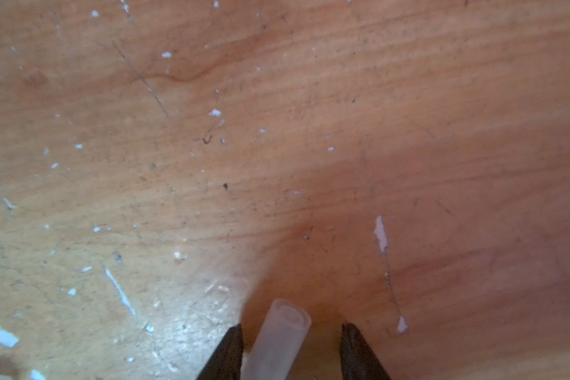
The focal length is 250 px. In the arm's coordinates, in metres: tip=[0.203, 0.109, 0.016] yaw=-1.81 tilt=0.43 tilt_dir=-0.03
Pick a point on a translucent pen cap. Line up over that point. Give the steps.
Translucent pen cap: pixel (286, 324)
Where the gripper would land: (289, 338)
Error right in the picture ≈ -0.001 m
Error up in the picture ≈ 0.006 m
Picture right, in the arm's axes = (cos(yaw), sin(yaw)) = (cos(-1.81), sin(-1.81)) = (-0.237, -0.972)
Picture up, in the arm's axes = (-sin(yaw), cos(yaw)) = (0.972, -0.237)
Move = error right × picture right + error up × picture up = -0.001 × (-0.237, -0.972) + 0.006 × (0.972, -0.237) = (0.006, 0.000) m
Goal = tip + move = (0.203, 0.109) + (0.006, 0.000) = (0.209, 0.109) m
Distance to move = √(0.006² + 0.000²) = 0.006 m
Lined up before moving (within 0.02 m)? 0.006 < 0.02, so yes
